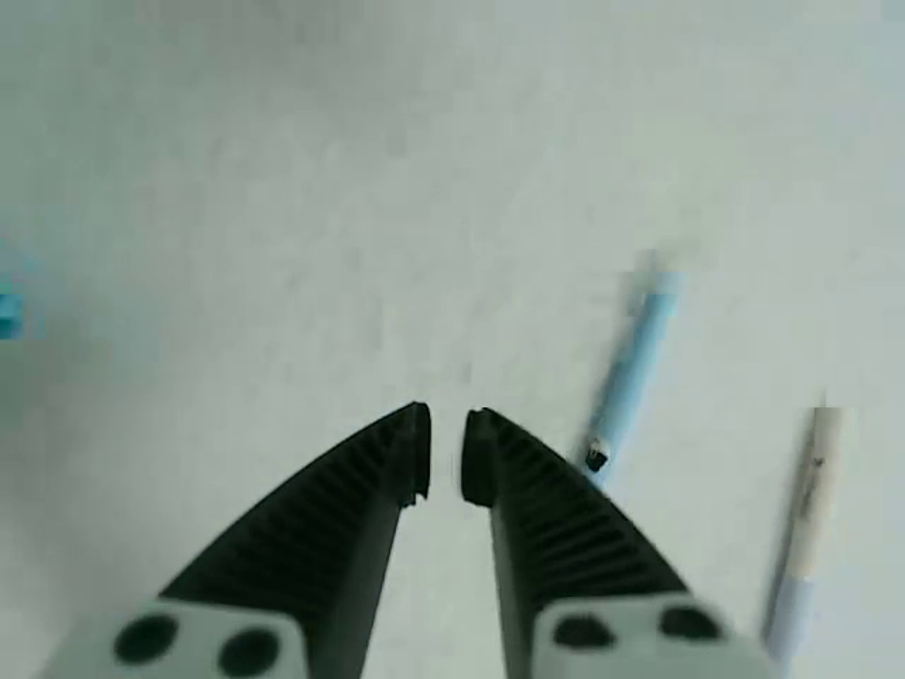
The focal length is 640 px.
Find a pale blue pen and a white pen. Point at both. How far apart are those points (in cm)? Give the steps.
Pale blue pen: at (631, 369), depth ≈ 26.1 cm
White pen: at (806, 525), depth ≈ 27.8 cm
Offset in the image plane ≈ 10.5 cm
Depth offset = 27.8 - 26.1 = 1.7 cm
Total distance = √(offset in the image plane² + depth offset²) = √(10.5² + 1.7²) = 10.6 cm
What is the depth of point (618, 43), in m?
0.24
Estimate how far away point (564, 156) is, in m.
0.25
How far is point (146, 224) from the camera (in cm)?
23.1
